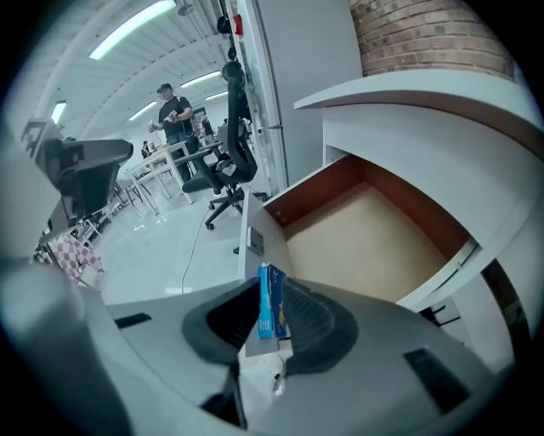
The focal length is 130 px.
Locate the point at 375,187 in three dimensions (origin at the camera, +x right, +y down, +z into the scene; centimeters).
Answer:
(25.3, -6.9, 25.6)

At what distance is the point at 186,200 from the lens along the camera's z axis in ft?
5.541

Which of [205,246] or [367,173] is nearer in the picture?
[367,173]

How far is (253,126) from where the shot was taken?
924 millimetres

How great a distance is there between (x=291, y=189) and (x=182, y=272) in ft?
3.239

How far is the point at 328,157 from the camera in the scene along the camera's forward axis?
0.265m

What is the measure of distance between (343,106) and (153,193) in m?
3.760

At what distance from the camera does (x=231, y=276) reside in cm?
74.0

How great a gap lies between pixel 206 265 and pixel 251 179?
714 mm

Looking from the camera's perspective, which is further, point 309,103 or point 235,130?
point 235,130

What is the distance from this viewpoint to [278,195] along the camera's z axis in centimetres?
31.1

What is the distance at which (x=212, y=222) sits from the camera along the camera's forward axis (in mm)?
1165

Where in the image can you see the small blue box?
[270,312]

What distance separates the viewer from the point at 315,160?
2.096 ft

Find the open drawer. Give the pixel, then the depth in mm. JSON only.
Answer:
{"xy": [366, 238], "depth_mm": 213}

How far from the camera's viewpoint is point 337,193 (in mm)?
314

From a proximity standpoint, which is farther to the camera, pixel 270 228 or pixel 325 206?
pixel 325 206

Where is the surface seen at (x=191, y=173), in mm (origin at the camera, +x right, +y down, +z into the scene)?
(-1238, -676, 1775)

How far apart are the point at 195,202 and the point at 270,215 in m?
1.619
